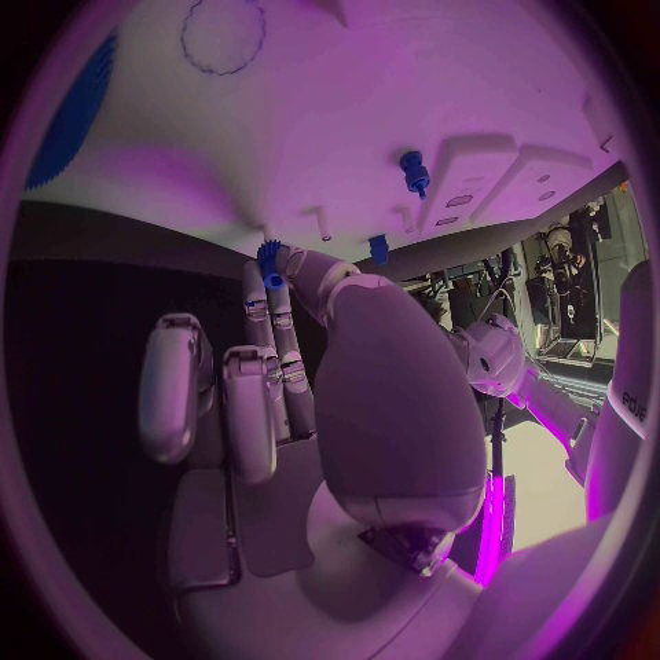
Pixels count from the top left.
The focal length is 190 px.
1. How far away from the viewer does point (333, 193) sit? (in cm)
roughly 10.8 cm
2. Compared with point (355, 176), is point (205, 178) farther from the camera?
no
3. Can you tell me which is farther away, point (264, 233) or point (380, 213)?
point (380, 213)
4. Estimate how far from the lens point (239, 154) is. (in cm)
roughly 6.2 cm
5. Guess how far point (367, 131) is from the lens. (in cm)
roughly 6.6 cm
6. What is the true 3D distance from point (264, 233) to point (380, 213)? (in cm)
roughly 9.7 cm
